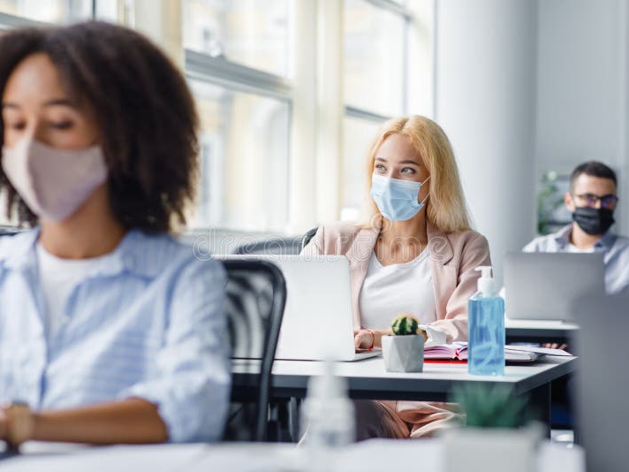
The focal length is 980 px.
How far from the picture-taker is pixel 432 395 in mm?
1985

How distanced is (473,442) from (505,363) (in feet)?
4.50

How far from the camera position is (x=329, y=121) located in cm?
627

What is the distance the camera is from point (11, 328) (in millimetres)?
1423

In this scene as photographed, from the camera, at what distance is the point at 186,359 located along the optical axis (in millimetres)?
1325

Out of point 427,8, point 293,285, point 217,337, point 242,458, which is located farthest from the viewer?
point 427,8

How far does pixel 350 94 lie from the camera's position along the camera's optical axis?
7.16 m

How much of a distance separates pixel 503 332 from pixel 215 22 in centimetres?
420

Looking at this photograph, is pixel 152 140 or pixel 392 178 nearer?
pixel 152 140

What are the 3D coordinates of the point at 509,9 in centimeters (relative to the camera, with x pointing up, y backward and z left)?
(149, -643, -128)

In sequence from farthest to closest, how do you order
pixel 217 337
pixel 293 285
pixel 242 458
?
pixel 293 285 > pixel 217 337 > pixel 242 458

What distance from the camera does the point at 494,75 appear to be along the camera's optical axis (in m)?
6.47

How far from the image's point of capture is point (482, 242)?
2817 mm

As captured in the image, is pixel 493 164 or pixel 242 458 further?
pixel 493 164

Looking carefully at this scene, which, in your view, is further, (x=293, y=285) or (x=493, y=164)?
(x=493, y=164)

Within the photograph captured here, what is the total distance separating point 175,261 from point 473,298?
0.82 m

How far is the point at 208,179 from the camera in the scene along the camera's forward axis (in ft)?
18.9

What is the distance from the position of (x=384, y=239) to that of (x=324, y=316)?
717 millimetres

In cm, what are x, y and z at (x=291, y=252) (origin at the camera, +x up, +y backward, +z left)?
(-5, -314, 7)

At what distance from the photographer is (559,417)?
134 inches

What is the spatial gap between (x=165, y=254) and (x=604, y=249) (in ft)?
11.0

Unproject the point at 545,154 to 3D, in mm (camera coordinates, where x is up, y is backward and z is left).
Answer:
(693, -8321, -1959)

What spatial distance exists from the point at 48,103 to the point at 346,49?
593cm
